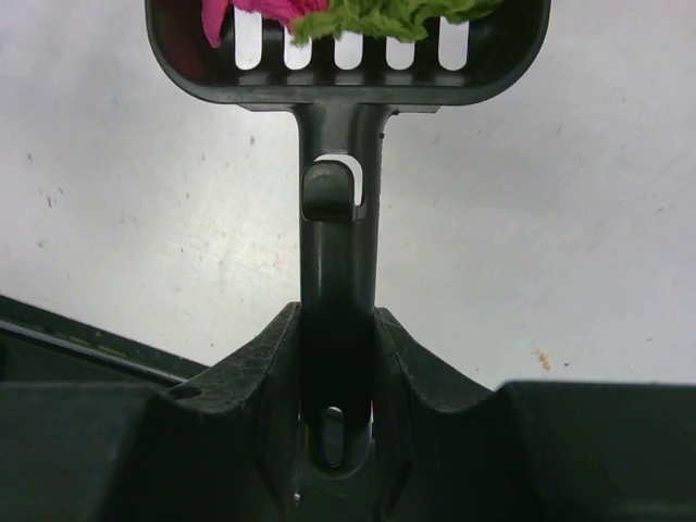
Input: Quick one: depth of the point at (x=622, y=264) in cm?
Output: About 37.2cm.
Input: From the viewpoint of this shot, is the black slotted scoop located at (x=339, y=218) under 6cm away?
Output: No.
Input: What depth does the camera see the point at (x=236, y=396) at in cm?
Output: About 7.1cm.
